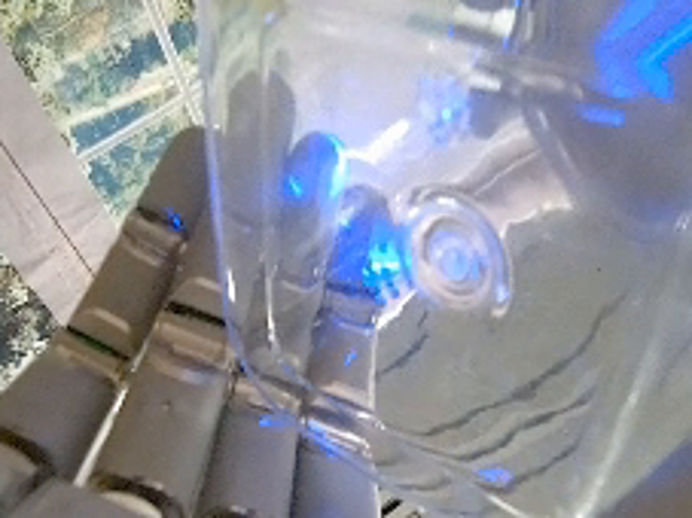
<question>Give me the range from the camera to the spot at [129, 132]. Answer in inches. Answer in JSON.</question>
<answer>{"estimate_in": 25.0}</answer>
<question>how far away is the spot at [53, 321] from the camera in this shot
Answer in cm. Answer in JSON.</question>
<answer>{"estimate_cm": 69.0}</answer>
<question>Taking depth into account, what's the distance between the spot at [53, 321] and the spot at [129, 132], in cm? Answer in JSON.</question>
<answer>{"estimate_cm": 20.2}</answer>
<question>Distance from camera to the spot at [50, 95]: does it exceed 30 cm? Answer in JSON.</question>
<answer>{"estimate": true}</answer>
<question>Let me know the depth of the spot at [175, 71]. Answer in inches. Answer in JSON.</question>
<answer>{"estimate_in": 24.9}</answer>
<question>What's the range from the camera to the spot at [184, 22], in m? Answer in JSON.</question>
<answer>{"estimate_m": 0.616}</answer>
